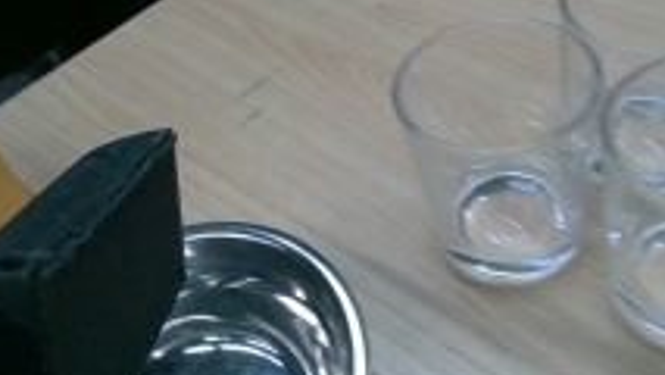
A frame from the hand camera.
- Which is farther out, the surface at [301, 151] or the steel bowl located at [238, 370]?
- The surface at [301, 151] is further.
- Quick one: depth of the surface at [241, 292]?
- About 27.0 cm from the camera.
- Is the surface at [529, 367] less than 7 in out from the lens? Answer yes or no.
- no
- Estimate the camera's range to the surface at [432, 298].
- Close to 28.0 cm.
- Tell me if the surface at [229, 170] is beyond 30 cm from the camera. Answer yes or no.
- yes
